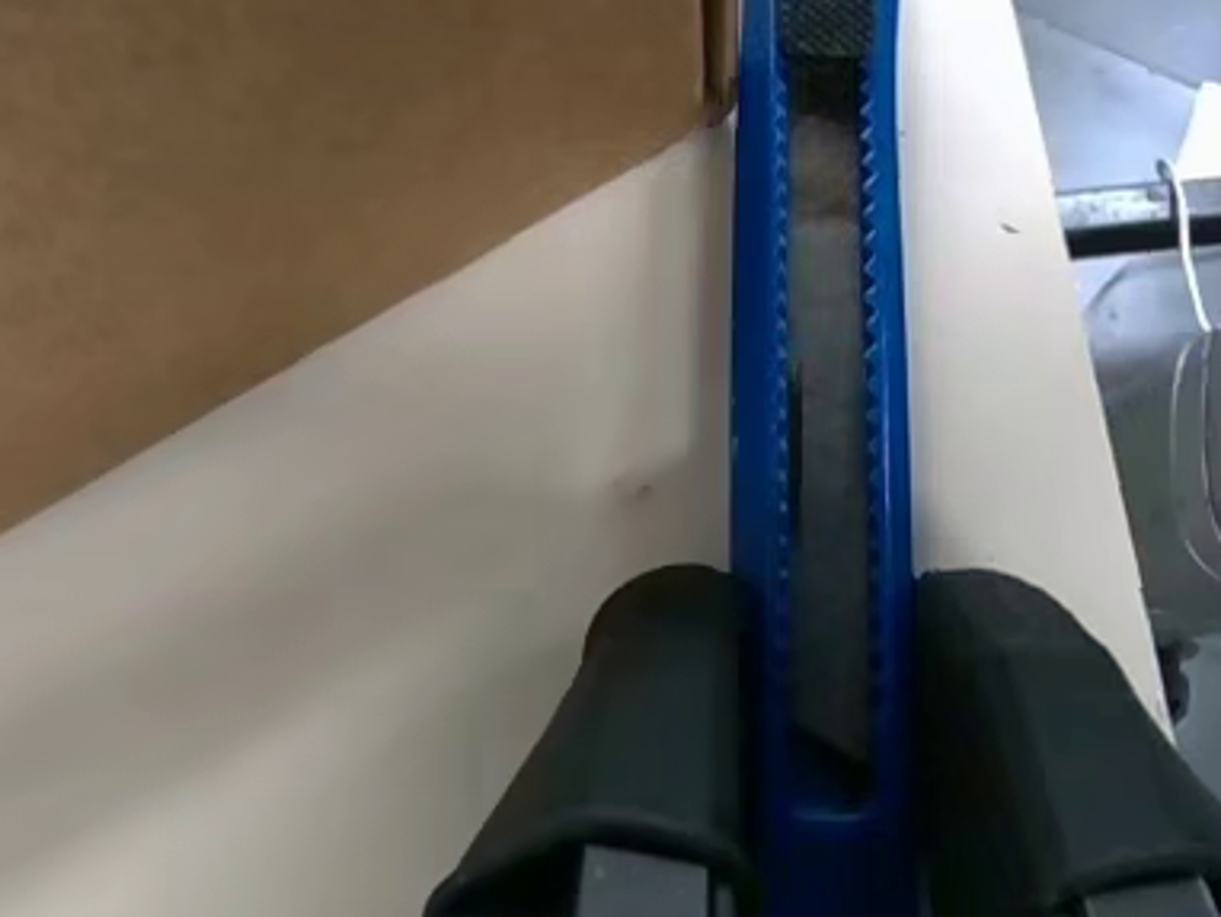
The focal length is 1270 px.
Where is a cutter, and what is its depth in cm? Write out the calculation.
Location: (807, 381)
Edge pixels: (733, 385), (905, 381)
Apparent size = √((905 − 733)² + (385 − 381)²) = 172 px
True size ≈ 1.5 cm
Distance from the camera = focal length × true size / apparent size = 1270 × 1.5 / 172 = 11.1 cm
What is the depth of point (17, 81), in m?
0.08
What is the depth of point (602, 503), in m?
0.11
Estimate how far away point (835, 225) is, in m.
0.11
